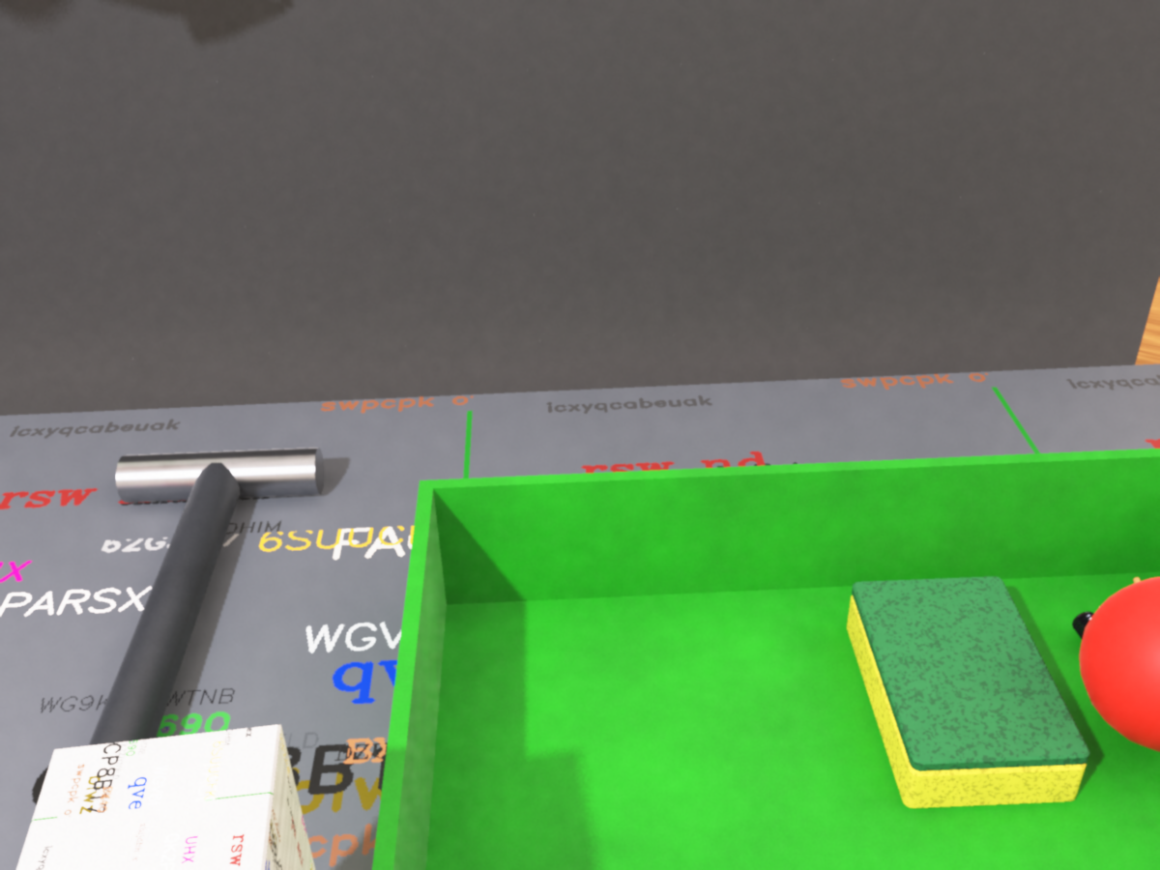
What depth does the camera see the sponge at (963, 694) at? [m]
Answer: 0.486
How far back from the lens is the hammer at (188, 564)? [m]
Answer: 0.581
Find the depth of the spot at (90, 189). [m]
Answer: 0.748
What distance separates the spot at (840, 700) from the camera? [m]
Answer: 0.524
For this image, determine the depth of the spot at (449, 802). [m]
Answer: 0.482
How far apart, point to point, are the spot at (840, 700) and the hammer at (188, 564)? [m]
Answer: 0.322
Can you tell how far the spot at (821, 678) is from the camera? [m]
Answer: 0.536
